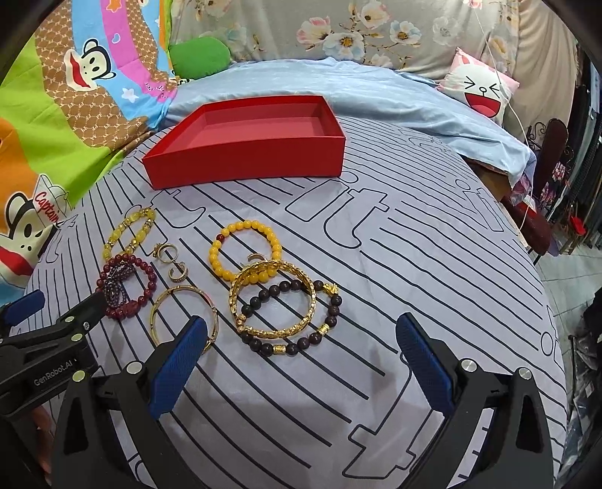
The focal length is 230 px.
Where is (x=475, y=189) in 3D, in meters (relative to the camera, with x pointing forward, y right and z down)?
(0.264, 0.254, -0.094)

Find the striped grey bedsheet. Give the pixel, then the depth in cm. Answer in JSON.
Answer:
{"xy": [414, 245], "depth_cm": 19.4}

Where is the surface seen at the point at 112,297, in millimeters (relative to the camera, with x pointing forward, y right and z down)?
(153, -167, 39)

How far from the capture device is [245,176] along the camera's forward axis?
9.98 inches

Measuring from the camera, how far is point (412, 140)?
0.36 meters

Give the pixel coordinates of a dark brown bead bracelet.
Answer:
(297, 320)

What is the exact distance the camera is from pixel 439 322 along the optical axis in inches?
5.78

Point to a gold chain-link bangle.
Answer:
[273,299]

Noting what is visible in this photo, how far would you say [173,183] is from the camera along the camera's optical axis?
0.820 ft

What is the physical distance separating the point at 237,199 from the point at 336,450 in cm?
23.5

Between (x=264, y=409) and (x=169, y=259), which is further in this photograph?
(x=169, y=259)

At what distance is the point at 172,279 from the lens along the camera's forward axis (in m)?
0.17

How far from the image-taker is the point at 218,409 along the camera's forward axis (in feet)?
0.37

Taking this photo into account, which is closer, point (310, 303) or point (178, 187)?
point (310, 303)

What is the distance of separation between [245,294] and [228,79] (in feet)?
2.79

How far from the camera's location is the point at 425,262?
182 mm

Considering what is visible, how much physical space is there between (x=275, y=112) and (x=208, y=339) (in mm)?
420

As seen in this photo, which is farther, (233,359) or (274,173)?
(274,173)

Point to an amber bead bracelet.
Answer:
[245, 250]

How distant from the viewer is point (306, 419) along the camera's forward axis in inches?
4.35

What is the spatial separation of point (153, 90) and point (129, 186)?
0.50 metres
